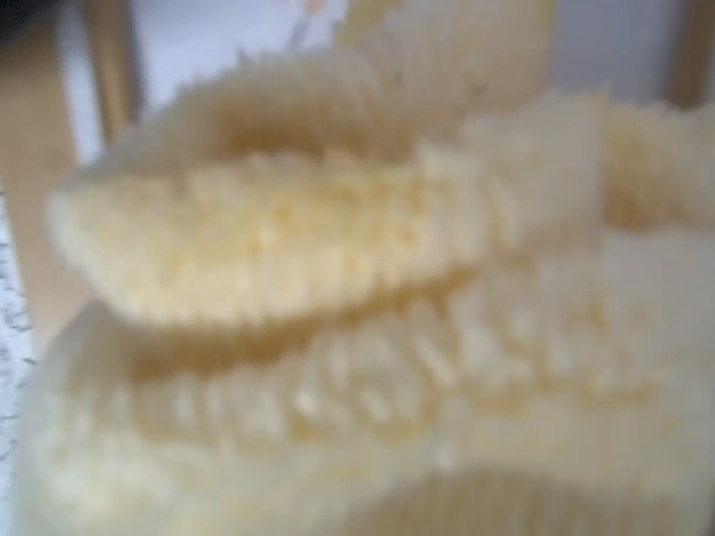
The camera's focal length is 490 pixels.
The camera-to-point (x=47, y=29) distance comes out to 0.099 m.
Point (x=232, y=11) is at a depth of 0.094 m.
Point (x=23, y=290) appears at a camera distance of 0.112 m.
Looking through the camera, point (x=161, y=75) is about 0.101 m away.
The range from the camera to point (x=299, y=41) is 0.093 m.
